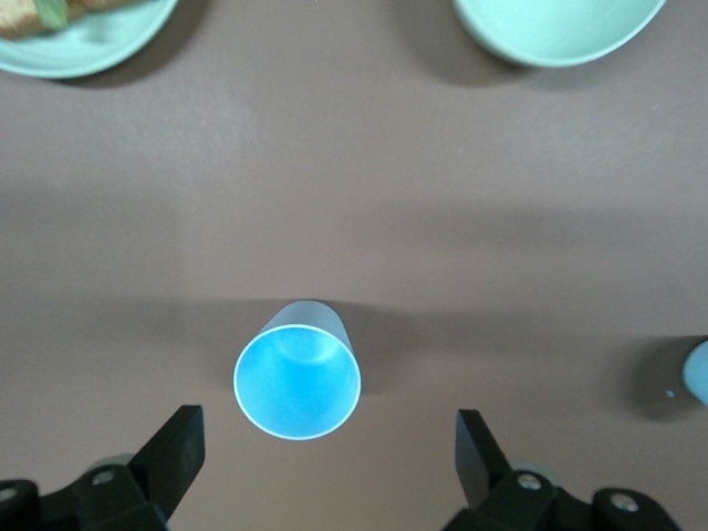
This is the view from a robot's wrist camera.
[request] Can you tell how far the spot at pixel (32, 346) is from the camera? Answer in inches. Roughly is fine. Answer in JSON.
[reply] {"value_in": 13}
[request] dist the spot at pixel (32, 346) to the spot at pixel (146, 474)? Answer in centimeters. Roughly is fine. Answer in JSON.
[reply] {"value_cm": 30}
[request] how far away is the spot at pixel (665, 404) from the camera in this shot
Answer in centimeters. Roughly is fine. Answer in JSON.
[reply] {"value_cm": 36}
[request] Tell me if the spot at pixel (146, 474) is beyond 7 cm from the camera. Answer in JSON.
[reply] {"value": true}
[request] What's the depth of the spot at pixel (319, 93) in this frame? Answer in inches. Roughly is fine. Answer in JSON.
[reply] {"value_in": 12}
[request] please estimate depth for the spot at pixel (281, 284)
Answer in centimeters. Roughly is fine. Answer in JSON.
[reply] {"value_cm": 33}
